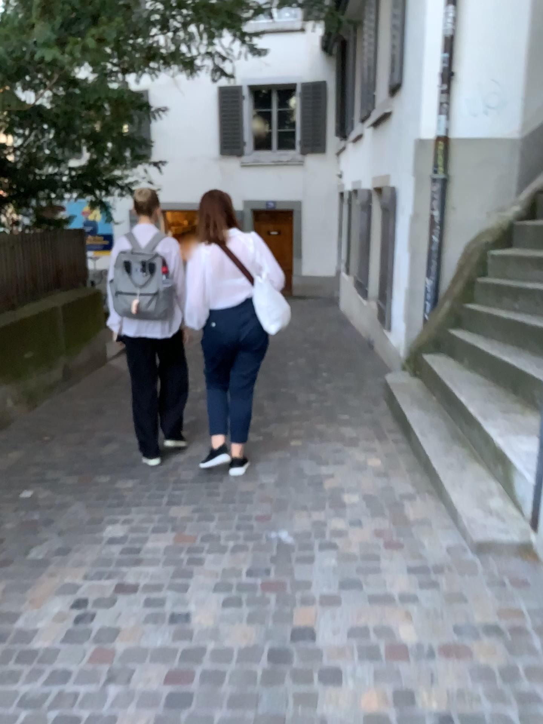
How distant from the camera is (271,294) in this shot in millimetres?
3428

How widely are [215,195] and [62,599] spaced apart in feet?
7.23

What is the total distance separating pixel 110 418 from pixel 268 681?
330 cm

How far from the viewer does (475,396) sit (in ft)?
13.0

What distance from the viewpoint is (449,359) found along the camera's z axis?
4.87 metres

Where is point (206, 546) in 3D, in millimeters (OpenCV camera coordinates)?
(-301, 902, 2871)

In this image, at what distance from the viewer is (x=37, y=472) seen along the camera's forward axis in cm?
389

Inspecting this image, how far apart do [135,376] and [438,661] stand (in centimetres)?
249

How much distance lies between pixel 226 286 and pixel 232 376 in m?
0.56

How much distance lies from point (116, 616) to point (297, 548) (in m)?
0.85

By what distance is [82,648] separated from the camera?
2186 millimetres

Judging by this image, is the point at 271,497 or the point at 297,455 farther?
the point at 297,455

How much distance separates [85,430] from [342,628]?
9.95 ft

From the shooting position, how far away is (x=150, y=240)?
3.63 meters

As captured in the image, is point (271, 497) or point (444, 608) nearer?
point (444, 608)

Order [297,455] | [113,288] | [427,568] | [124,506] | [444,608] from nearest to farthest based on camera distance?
[444,608] < [427,568] < [124,506] < [113,288] < [297,455]

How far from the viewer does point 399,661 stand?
2.04 metres

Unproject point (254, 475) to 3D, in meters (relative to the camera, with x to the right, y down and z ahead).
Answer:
(-0.10, 0.74, 3.71)

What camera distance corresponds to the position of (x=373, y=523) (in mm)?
3012

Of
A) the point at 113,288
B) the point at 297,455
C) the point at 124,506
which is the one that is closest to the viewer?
the point at 124,506

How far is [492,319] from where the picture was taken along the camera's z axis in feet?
15.4

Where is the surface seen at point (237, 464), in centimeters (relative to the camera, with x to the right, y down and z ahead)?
(-20, 67, 374)
